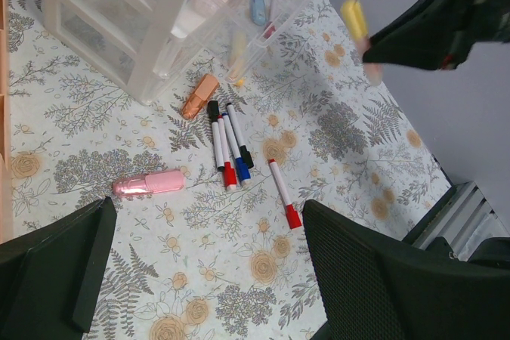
If the arm was aimed at the pink highlighter at <162, 181> but stopped at the marker at <291, 213>, on which side of its target did it miss, right or left? Answer: right
In a horizontally flipped copy of this image, which side of the pink highlighter at <162, 181> would the marker at <291, 213> be on, right or left? Answer: left
